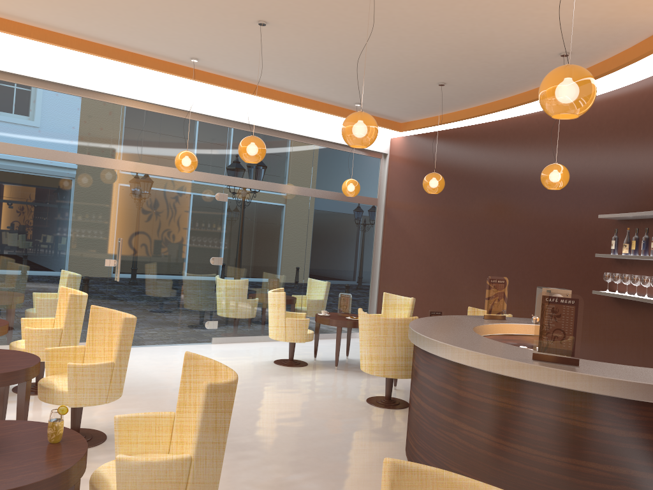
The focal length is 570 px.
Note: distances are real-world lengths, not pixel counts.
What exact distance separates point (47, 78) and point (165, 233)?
255 centimetres

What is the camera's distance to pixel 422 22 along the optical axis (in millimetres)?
5689

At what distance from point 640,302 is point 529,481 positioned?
3.61 m

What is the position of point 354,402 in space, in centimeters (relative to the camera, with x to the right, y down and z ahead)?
(30, 172, 615)

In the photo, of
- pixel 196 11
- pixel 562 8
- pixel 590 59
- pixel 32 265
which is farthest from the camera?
pixel 32 265

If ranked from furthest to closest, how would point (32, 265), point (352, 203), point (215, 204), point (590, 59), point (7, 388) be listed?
point (352, 203) → point (215, 204) → point (32, 265) → point (590, 59) → point (7, 388)

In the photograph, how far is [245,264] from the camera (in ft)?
30.0

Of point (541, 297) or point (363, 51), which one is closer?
point (541, 297)

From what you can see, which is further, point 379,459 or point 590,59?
point 590,59

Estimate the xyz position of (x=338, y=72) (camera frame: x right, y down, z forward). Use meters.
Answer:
(0.17, -2.31, 7.56)

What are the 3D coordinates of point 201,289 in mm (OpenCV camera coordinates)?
(-1928, 682, 8701)

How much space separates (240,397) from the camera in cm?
602

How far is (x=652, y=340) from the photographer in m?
5.81

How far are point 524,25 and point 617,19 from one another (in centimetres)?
82

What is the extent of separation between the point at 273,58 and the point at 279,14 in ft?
4.66

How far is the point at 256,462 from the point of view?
4.29 meters

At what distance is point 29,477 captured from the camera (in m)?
2.24

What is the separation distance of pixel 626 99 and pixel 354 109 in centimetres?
429

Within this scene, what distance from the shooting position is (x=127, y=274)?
26.3 ft

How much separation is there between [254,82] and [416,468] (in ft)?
24.3

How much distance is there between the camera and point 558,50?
20.2 ft

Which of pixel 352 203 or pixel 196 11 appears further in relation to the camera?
pixel 352 203

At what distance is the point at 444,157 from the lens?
9588 millimetres
